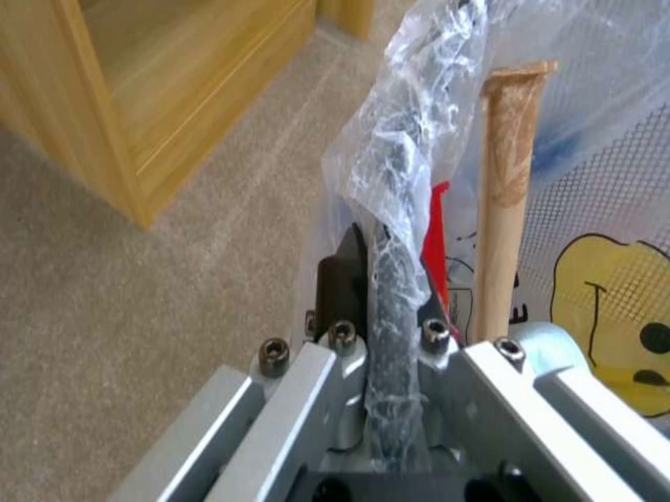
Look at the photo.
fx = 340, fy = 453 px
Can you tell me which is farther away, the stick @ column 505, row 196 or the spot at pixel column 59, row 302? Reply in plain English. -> Given the stick @ column 505, row 196 and the spot at pixel column 59, row 302, the farther one from the lens is the spot at pixel column 59, row 302.
